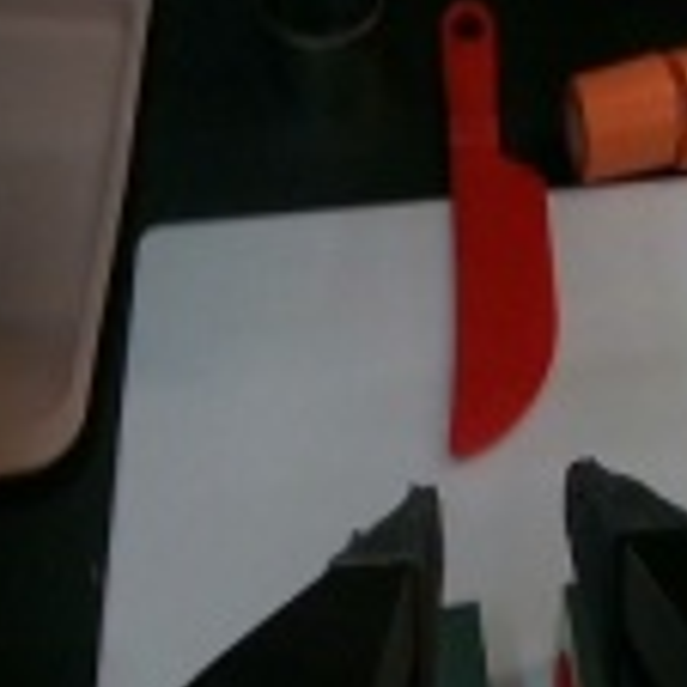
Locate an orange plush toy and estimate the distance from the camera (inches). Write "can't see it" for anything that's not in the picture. can't see it
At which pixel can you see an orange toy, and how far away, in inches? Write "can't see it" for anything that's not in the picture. (647, 112), 14.1 inches
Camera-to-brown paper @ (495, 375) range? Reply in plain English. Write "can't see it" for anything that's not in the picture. can't see it
